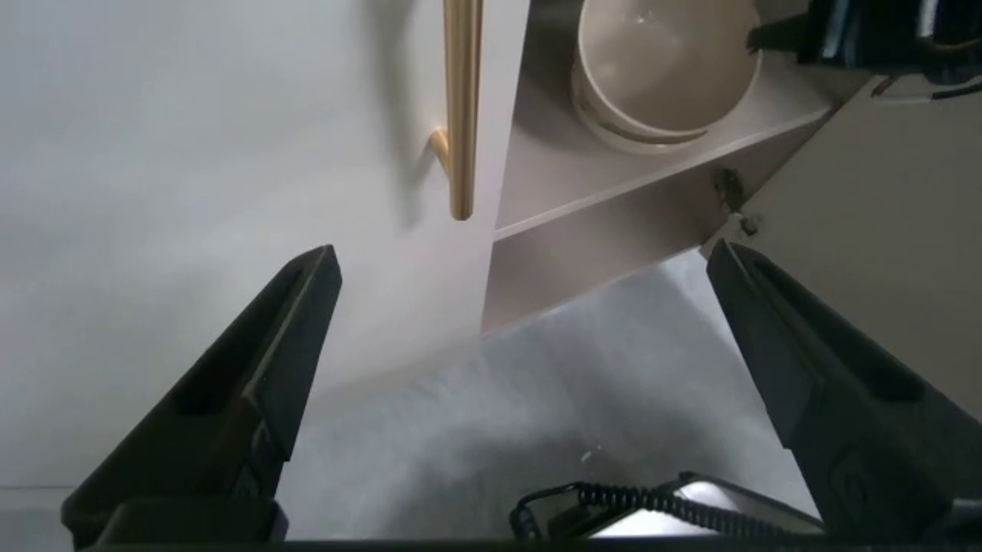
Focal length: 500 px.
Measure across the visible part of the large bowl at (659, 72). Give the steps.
True size ≈ 14.6 cm
Edge pixels: (574, 72), (757, 72)
Size in pixels = 757 − 574 = 183 px
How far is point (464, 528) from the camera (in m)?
0.695
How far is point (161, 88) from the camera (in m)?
0.144
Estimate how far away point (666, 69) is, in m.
0.444
